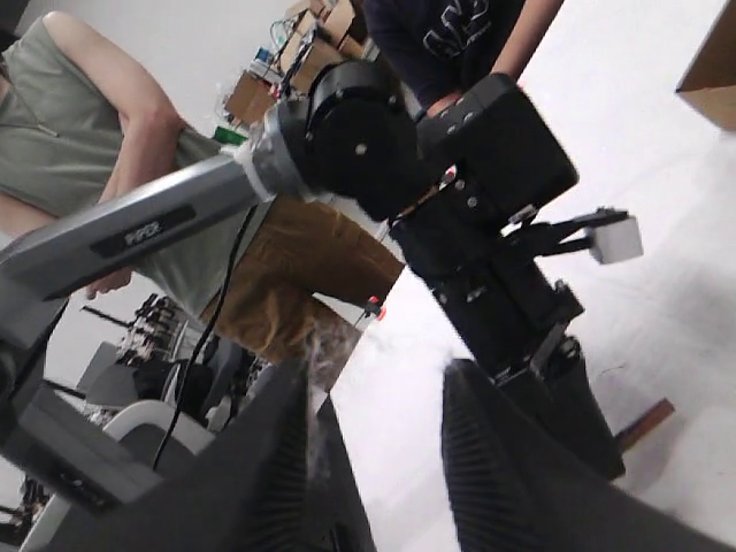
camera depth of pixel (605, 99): 0.501 metres
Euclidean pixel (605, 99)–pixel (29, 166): 0.828 metres
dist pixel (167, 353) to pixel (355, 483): 2.407 metres
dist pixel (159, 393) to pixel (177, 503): 2.399 metres
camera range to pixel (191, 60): 3.003 metres
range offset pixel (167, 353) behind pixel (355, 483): 2.185 metres
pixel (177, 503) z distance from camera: 0.067 metres
